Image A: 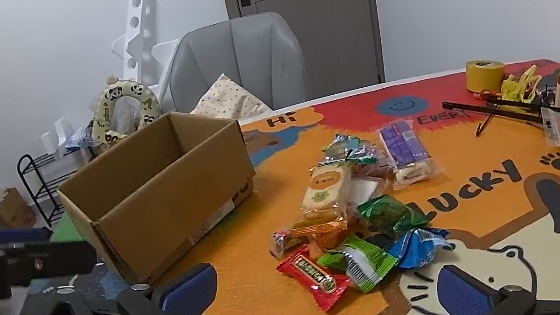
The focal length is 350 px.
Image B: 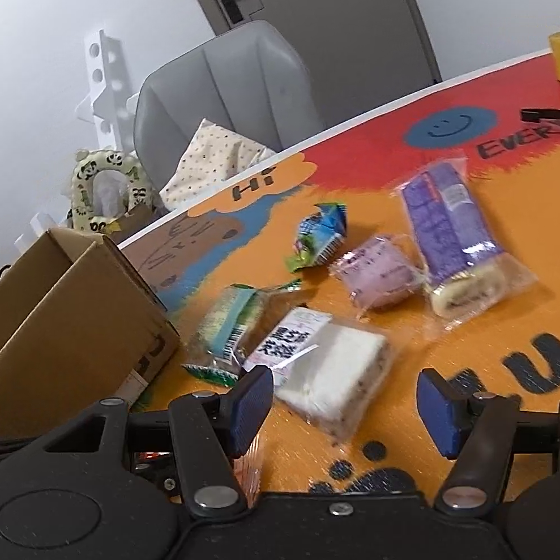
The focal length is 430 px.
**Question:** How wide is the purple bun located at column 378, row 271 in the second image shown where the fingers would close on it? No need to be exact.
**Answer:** 0.04 m

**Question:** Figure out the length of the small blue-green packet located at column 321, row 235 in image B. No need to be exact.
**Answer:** 0.05 m

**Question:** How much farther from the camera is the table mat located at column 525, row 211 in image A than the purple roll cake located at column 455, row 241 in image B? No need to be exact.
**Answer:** 0.11 m

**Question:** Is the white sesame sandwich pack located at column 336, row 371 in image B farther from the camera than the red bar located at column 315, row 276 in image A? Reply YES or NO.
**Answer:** NO

